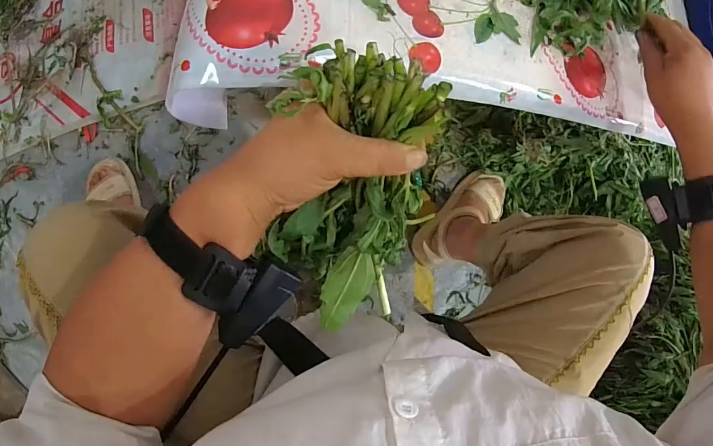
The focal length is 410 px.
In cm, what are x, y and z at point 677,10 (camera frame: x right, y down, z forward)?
(43.2, -31.4, 38.8)

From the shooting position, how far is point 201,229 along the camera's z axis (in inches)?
8.76

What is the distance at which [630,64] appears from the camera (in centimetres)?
34.9

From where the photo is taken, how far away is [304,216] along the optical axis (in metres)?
0.268

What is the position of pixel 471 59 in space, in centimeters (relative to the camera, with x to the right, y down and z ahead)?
(8.4, -12.7, 29.0)

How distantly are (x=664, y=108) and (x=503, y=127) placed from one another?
580mm

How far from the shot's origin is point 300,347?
0.388 metres

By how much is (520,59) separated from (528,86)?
0.024 meters

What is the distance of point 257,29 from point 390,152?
0.129 metres

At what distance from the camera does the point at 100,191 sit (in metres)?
0.598

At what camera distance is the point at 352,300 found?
250 millimetres

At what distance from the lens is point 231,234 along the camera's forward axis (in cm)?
23.0

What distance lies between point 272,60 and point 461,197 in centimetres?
60.6

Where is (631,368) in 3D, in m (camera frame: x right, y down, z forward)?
(0.538, 0.289, 0.647)

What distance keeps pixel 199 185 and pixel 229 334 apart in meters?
0.107

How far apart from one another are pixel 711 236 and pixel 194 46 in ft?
1.388

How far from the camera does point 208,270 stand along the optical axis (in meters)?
0.228

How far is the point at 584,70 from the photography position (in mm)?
324
